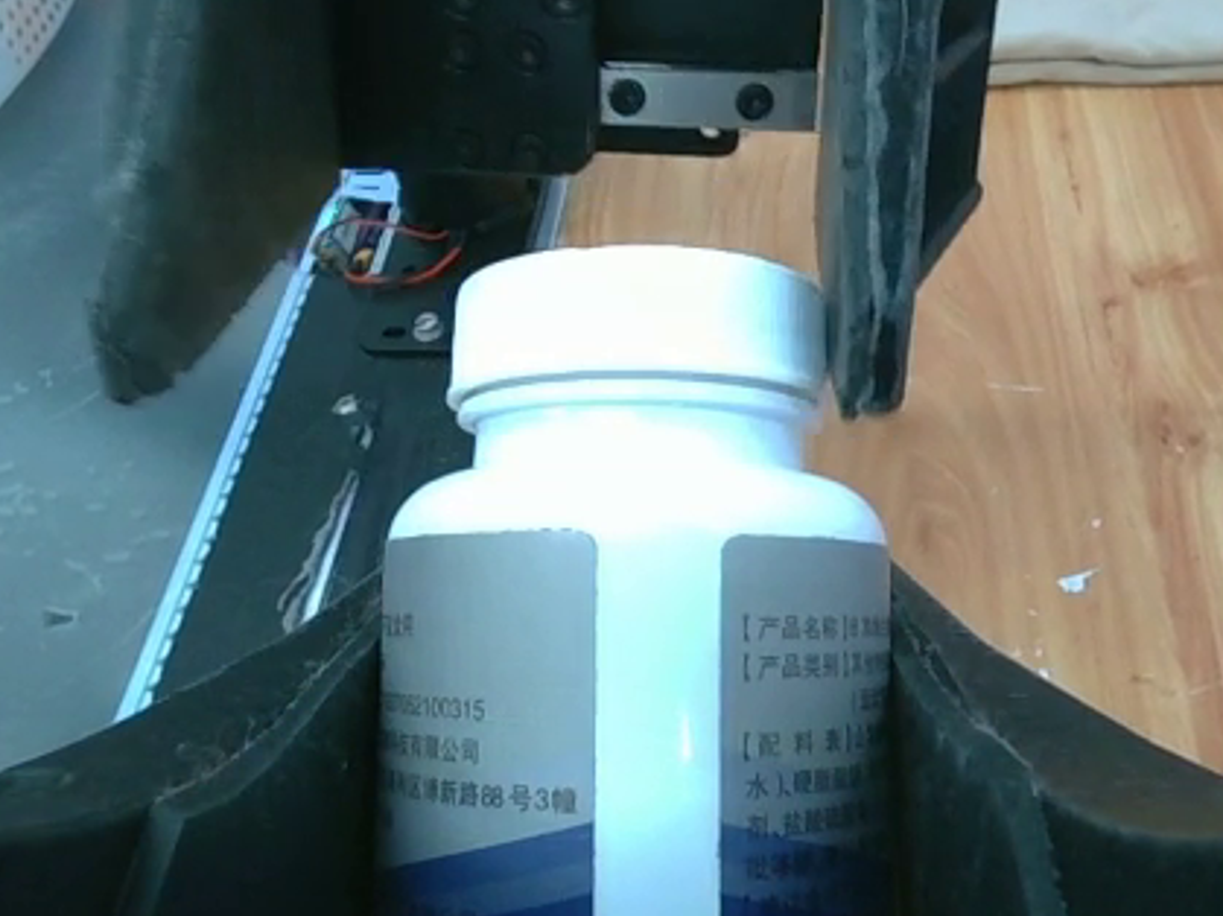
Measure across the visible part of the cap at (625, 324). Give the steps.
Actual span ≈ 3.5 cm
Edges: (457, 330), (821, 318)
Apparent span = √((821 − 457)² + (330 − 318)²) = 364 px
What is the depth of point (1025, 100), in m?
0.586
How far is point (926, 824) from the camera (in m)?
0.095
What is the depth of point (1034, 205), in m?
0.538
